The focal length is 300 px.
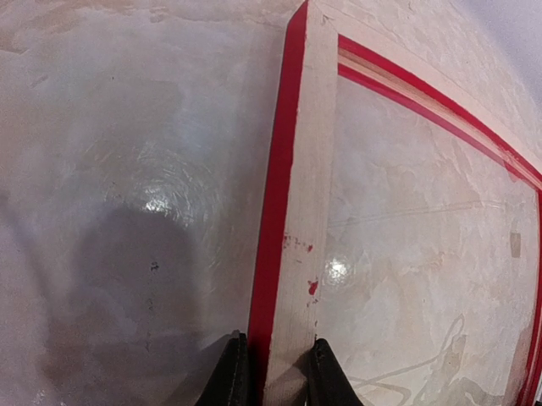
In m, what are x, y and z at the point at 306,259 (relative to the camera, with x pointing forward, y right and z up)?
(0.092, 0.011, -0.017)

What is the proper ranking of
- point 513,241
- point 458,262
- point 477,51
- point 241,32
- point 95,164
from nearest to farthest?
point 95,164 → point 241,32 → point 458,262 → point 513,241 → point 477,51

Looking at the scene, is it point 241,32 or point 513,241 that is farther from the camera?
point 513,241

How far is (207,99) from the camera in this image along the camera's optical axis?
0.10 m

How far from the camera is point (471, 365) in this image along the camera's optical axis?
15.3 centimetres

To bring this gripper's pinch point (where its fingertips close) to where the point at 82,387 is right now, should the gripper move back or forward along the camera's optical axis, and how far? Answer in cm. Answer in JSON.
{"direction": "back", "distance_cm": 2.1}

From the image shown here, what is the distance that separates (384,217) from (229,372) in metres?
0.09

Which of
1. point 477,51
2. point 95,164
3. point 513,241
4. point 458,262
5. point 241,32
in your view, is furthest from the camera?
point 477,51

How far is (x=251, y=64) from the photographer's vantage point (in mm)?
112

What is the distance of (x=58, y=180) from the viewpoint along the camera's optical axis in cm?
8.0

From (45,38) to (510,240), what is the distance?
316 mm

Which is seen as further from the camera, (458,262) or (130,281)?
(458,262)

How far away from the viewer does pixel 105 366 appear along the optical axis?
0.08 metres

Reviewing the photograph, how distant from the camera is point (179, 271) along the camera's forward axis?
93 mm

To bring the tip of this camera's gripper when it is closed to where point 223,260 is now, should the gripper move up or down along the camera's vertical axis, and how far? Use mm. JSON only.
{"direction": "up", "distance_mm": 32}

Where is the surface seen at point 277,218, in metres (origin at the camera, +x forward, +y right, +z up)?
(0.096, 0.002, -0.005)

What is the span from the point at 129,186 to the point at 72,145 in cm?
2.5

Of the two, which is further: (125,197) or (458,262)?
(458,262)

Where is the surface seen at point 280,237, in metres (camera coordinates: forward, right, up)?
(0.091, 0.003, -0.010)

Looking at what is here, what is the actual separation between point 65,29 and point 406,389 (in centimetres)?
23.0

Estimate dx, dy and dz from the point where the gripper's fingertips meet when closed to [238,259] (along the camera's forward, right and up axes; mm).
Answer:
(7, -13, 32)

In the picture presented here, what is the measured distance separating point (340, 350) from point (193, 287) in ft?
0.22

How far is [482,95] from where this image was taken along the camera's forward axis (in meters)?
0.20

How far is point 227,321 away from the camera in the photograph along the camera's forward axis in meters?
0.10

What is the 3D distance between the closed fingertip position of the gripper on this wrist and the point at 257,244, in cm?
3.8

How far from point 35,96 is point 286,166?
0.09 meters

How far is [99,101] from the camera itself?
8.8 cm
